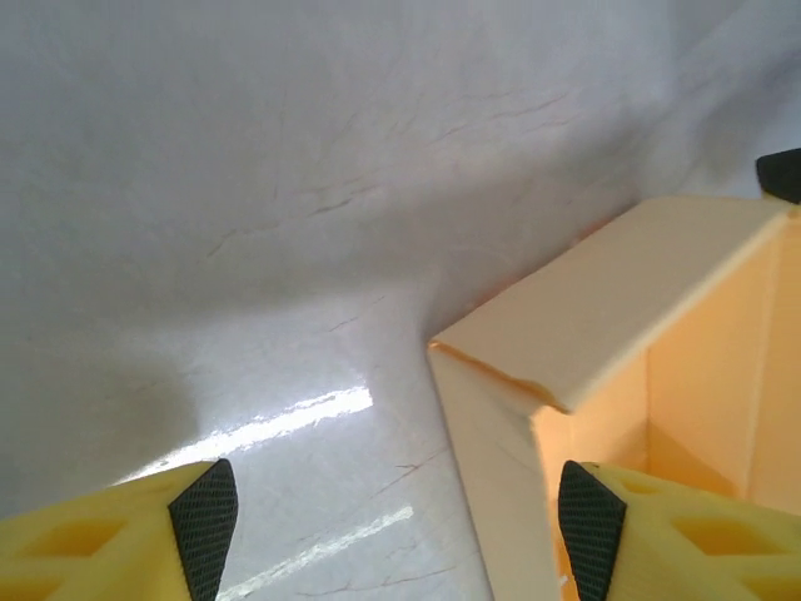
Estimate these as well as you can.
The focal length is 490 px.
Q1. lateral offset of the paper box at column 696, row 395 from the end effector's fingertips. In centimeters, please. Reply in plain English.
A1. The side-to-side move that centers the gripper on the paper box at column 696, row 395 is 11.8 cm to the right.

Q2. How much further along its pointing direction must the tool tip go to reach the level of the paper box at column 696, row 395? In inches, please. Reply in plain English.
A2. The approach-axis offset between the TCP and the paper box at column 696, row 395 is 3.4 in.

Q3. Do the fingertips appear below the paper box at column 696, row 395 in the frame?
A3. Yes.

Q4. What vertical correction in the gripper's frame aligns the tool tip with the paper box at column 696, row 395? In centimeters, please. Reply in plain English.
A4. In the gripper's own frame, the vertical correction needed to align with the paper box at column 696, row 395 is 4.4 cm down.

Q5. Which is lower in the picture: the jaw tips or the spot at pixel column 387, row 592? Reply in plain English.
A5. The spot at pixel column 387, row 592 is lower in the picture.

